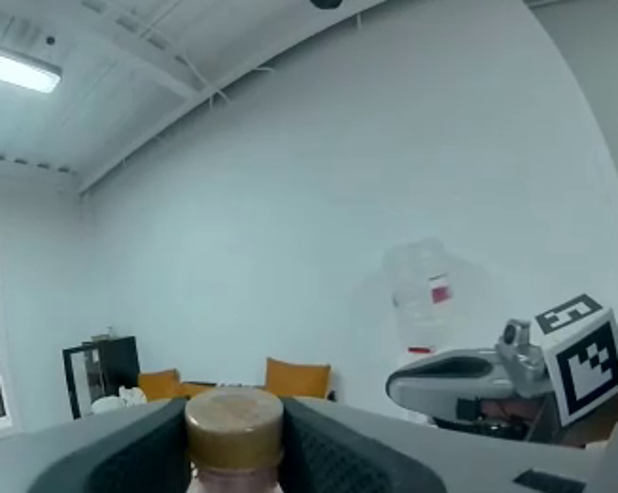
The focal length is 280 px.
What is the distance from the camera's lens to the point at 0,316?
5.408ft

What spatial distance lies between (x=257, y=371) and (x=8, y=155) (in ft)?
10.66

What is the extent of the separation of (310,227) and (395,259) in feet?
2.02

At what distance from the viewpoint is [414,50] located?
5.275 ft

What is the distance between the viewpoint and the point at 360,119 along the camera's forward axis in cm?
172.0

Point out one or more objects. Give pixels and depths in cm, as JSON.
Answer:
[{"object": "tan cap", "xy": [237, 433], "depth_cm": 6.8}]

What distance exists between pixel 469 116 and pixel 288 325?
5.306 feet

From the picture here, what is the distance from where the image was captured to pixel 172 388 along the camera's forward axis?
1.94 meters

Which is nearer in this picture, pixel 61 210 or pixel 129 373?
pixel 129 373

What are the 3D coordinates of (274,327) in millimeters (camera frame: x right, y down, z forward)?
(-210, 537, 1833)

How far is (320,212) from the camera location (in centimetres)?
177.8

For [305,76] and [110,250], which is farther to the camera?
[110,250]

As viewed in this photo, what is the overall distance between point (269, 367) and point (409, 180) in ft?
4.60

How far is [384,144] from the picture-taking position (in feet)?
5.45

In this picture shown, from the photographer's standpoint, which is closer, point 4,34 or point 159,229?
point 4,34

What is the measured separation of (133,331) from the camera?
2380 mm

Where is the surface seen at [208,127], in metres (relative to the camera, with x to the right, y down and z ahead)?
(-0.783, -1.005, 2.165)

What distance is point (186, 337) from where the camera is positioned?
83.21 inches
